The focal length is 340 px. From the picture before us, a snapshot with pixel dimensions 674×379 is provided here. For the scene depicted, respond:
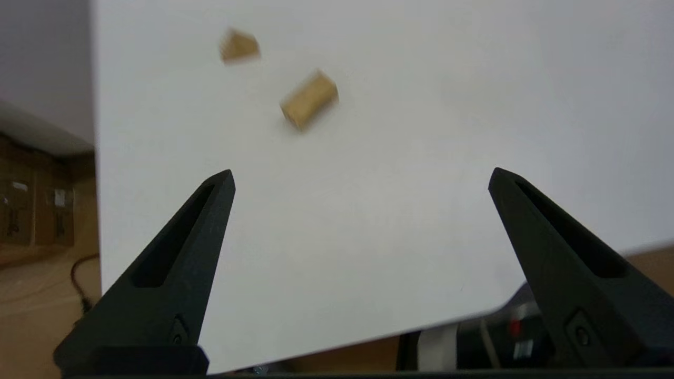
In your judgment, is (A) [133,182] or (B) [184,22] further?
(B) [184,22]

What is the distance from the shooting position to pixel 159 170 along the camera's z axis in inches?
15.16

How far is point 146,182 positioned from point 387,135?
0.28 metres

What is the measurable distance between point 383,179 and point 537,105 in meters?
0.20

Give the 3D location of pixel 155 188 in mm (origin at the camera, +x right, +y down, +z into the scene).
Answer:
(-210, -7, 380)

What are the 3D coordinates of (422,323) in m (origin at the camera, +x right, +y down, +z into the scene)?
(0.079, 0.127, 0.333)

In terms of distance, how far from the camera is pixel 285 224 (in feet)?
1.19

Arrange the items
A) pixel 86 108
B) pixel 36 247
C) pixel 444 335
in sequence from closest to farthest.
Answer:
pixel 444 335
pixel 86 108
pixel 36 247

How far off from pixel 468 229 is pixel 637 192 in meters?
0.19

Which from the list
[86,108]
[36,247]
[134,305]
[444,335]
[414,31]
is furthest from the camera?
[36,247]

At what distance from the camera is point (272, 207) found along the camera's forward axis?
36.9 centimetres

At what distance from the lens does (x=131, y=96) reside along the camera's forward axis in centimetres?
41.2

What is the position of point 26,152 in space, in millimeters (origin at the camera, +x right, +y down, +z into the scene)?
(-962, -126, 1025)

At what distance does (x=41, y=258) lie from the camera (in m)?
1.12

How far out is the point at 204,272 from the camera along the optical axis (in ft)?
0.29

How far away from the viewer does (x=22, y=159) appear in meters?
1.01

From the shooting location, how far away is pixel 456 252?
0.35 m

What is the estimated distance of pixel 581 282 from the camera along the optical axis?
75 millimetres

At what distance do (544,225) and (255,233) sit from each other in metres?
0.31

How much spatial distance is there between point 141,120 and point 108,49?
0.384 ft

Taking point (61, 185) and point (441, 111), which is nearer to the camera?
point (441, 111)

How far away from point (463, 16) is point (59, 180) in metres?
1.32

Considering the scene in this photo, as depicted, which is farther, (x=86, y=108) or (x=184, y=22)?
(x=86, y=108)
